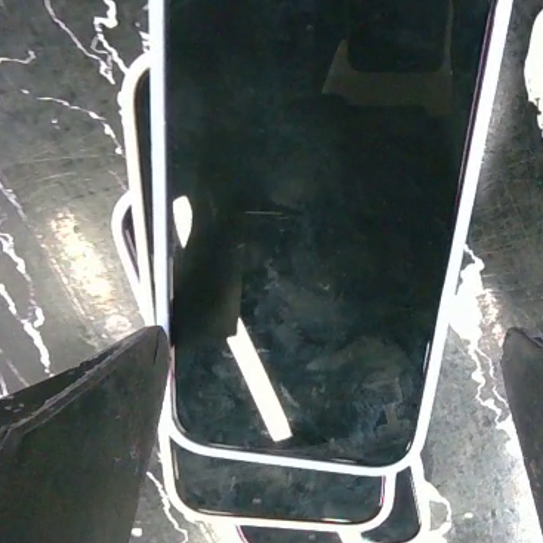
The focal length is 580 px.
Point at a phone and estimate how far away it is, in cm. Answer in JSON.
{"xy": [326, 37], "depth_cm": 12.2}
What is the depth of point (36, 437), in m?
0.086
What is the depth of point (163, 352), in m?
0.148
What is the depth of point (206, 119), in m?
0.130
